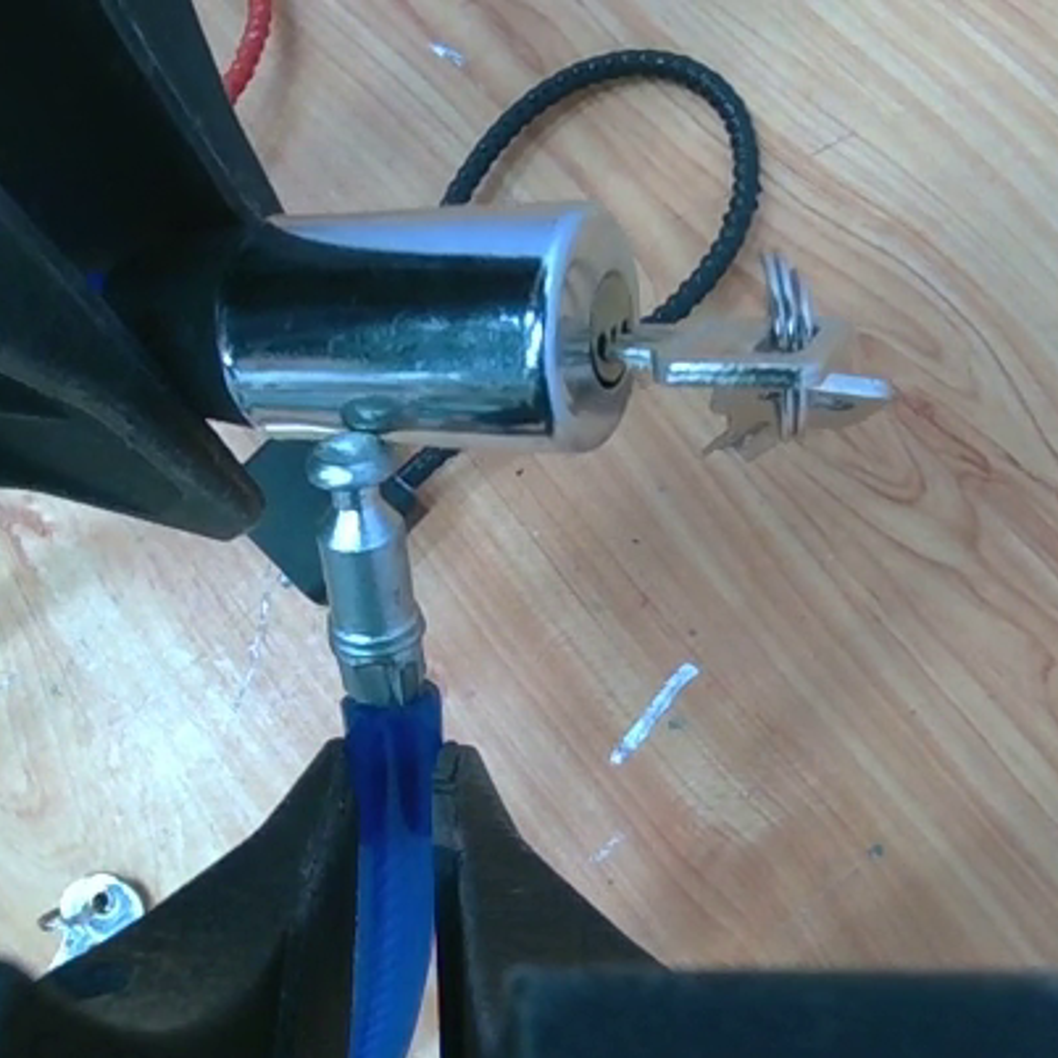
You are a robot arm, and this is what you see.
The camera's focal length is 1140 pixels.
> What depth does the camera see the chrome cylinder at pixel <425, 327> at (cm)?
about 11.1 centimeters
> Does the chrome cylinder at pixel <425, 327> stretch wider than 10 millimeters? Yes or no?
yes
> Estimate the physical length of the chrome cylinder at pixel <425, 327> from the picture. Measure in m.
about 0.043 meters
